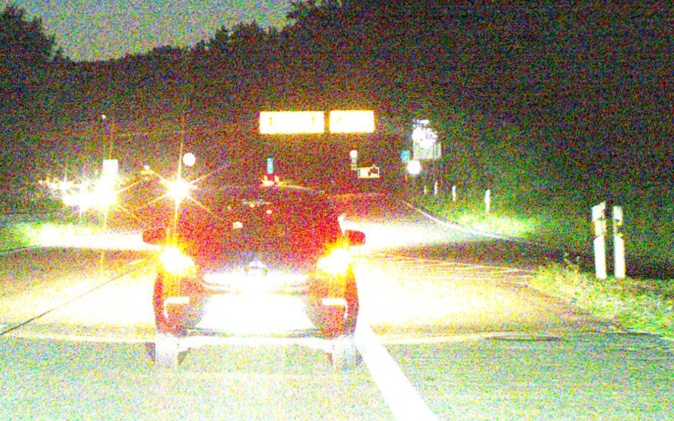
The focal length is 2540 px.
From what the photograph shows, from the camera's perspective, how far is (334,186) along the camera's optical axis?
61.8 ft

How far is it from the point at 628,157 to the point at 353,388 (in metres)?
56.6

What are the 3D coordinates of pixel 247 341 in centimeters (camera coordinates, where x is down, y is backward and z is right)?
(96, -1875, -66)

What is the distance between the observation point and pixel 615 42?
208ft

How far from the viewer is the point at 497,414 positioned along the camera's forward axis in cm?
1693

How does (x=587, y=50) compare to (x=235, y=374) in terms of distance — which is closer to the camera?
(x=235, y=374)

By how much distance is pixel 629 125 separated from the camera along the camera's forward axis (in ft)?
224

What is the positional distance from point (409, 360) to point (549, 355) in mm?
1525

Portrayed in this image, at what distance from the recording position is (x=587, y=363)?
21788 millimetres

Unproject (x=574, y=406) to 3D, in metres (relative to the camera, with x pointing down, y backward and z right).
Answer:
(1.35, -17.65, 1.64)

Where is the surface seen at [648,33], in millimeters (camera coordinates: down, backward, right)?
(-4288, -62357, 7593)

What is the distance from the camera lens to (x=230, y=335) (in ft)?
61.5

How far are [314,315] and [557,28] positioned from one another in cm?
5842

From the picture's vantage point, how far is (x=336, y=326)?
61.8ft

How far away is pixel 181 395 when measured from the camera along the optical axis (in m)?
18.0

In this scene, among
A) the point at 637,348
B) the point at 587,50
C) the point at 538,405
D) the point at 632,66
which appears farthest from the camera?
the point at 587,50

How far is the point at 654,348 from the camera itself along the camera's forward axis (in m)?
24.0

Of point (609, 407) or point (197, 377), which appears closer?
point (609, 407)

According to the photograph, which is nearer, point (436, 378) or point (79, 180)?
point (436, 378)

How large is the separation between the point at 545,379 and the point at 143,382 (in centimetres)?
318

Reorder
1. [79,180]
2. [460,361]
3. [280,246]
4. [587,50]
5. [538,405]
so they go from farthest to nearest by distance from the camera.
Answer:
[79,180] → [587,50] → [460,361] → [280,246] → [538,405]

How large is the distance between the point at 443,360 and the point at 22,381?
432 cm

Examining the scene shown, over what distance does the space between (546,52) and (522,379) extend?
5209 centimetres
